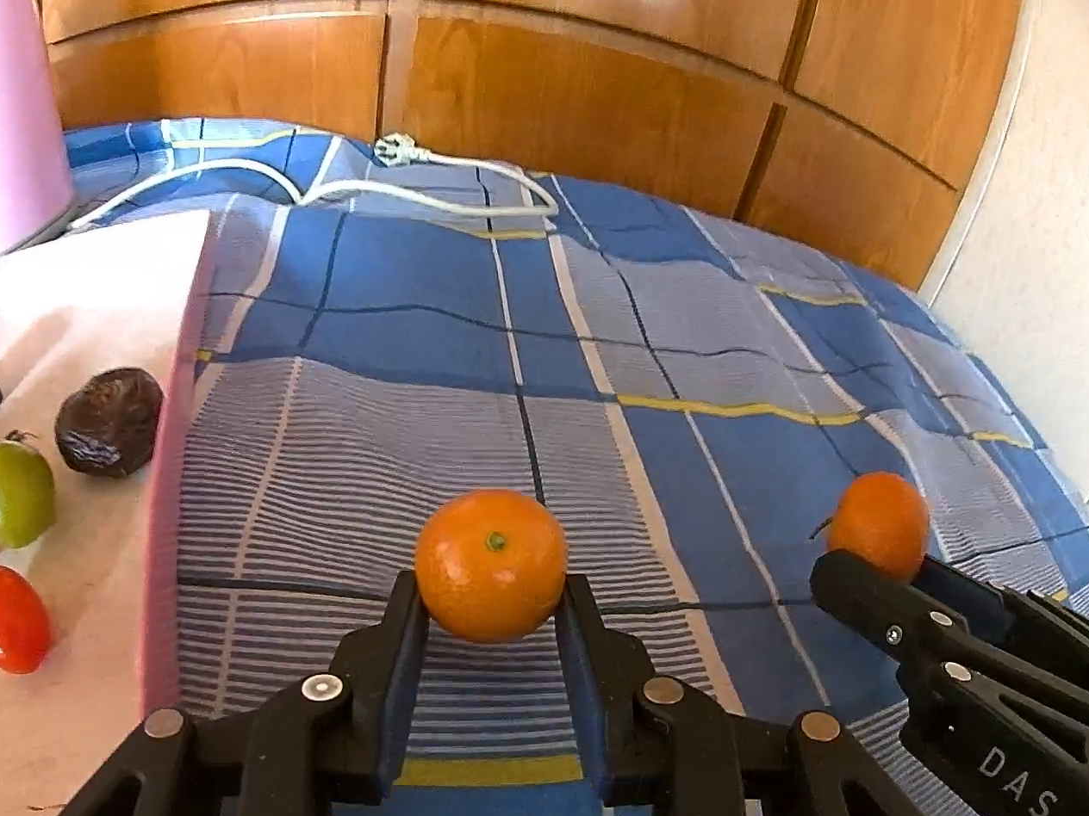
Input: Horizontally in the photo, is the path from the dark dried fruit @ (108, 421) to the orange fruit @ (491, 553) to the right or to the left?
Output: right
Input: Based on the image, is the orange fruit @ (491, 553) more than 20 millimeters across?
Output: yes
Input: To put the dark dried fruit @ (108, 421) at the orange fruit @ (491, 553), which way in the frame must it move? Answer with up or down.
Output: down
